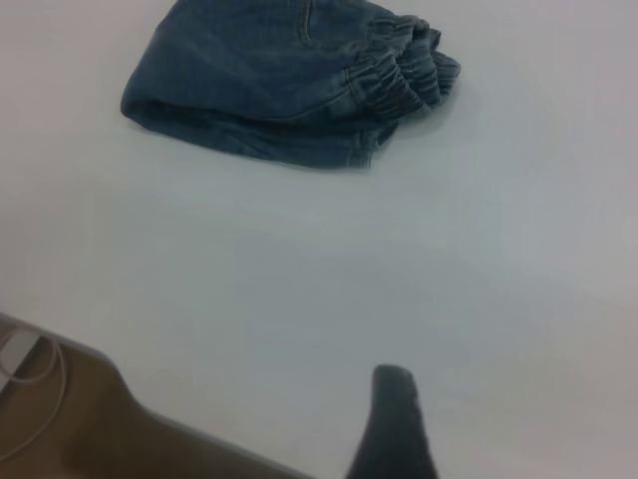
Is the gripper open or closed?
It can't be told for sure, because only one blurry dark part of it shows at the bottom edge.
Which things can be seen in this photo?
A folded piece of blue denim clothing, a white tabletop, a pale cable and a blurry dark gripper part are in view.
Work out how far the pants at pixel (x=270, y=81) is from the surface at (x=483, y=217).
That's roughly 0.229 m.
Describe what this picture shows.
A folded blue denim garment with a gathered edge lies on a white table, with a blurry dark gripper part at the bottom and a pale cable over a brown surface at the lower left.
